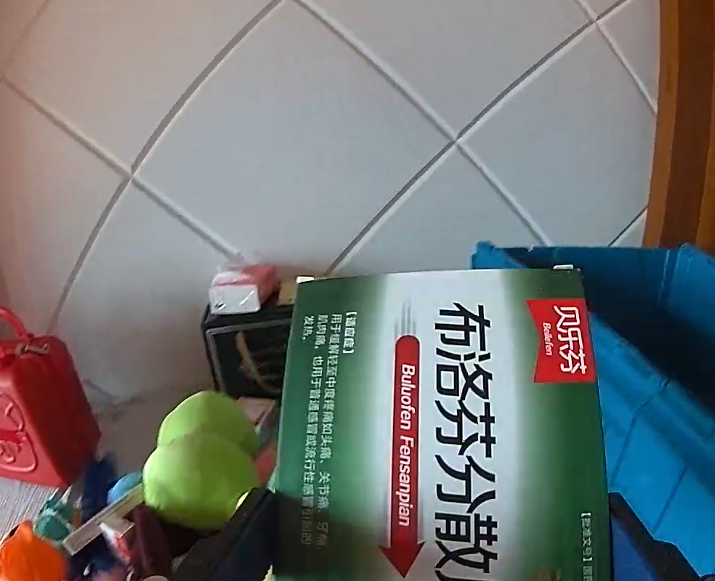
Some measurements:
estimated depth of pixel [301, 574]: 8.9 cm
the green-and-orange medicine box at pixel [441, 523] distance from viewpoint: 8.9 cm
real distance the green-and-orange medicine box at pixel [441, 523] to pixel [590, 19]: 98.9 cm
measured depth of pixel [98, 147]: 68.9 cm
depth to pixel [577, 521]: 8.3 cm
pixel [590, 19] depth: 71.3 cm
pixel [599, 244] camera depth: 90.0 cm
pixel [314, 220] range from camera: 80.5 cm
